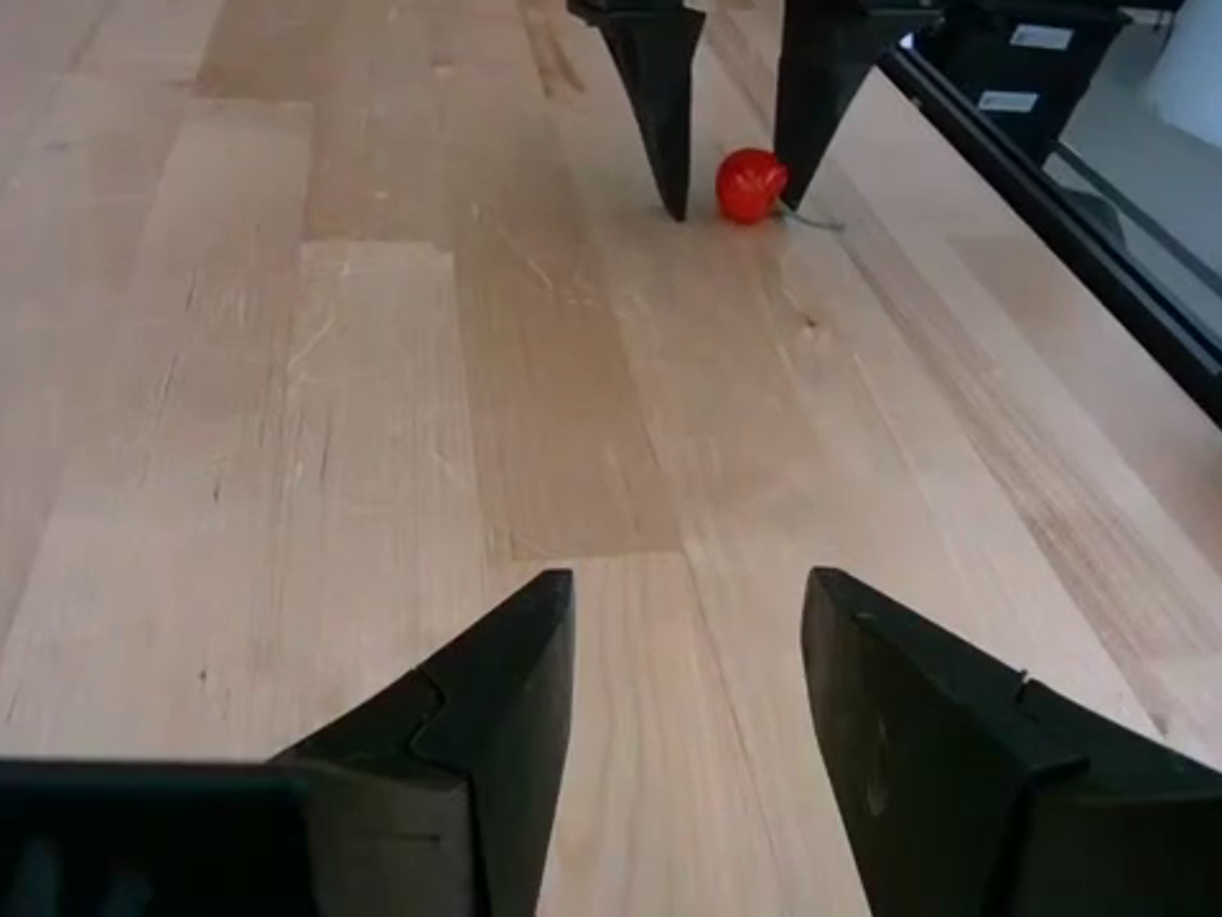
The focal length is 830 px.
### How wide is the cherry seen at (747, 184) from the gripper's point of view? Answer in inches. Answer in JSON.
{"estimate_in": 1.0}

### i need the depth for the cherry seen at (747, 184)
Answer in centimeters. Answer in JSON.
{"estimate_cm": 29.3}

